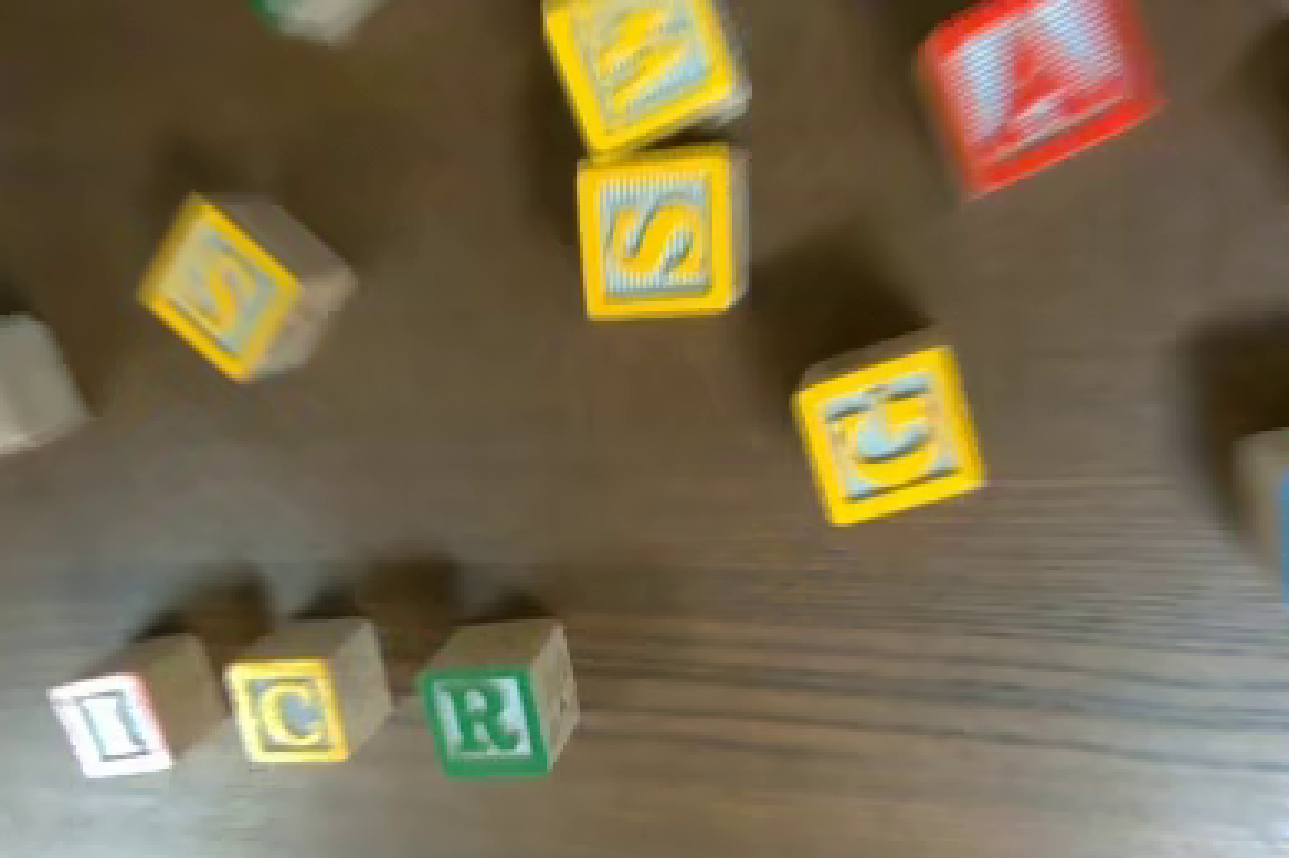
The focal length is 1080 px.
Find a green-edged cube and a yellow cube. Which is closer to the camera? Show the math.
Green-edged cube: pixel (498, 684), depth ~ 26.4 cm
Yellow cube: pixel (883, 405), depth ~ 21.5 cm
Depths: 21.5 < 26.4
Closer: yellow cube
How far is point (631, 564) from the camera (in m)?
0.276
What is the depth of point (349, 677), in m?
0.288
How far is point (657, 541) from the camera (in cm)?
27.2
